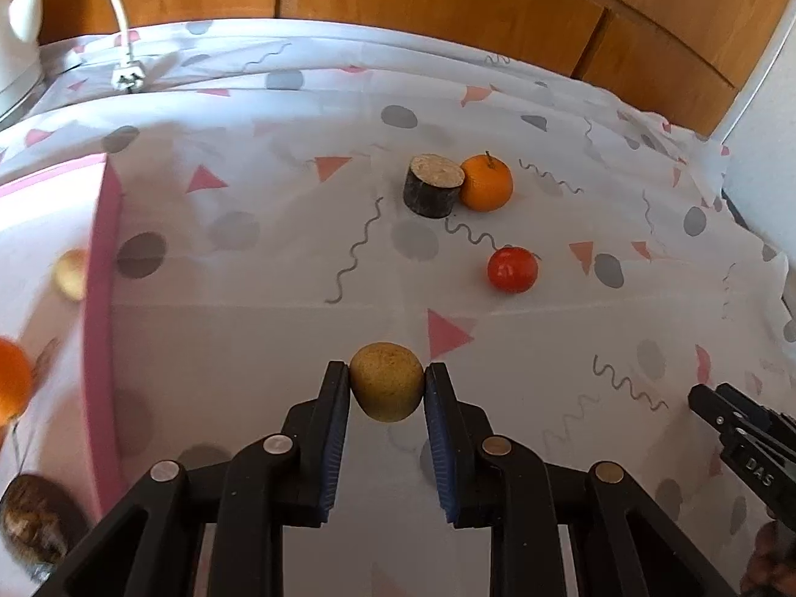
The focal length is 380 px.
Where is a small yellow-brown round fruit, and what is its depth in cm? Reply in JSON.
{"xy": [388, 390], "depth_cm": 10.4}
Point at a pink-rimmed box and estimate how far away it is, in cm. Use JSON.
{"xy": [104, 277], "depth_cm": 14.8}
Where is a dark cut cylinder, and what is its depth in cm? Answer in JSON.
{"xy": [434, 185], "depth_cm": 21.7}
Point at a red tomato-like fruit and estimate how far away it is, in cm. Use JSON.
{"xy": [511, 269], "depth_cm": 19.9}
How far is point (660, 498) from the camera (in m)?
0.145
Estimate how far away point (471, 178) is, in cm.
23.1
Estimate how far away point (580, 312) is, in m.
0.216
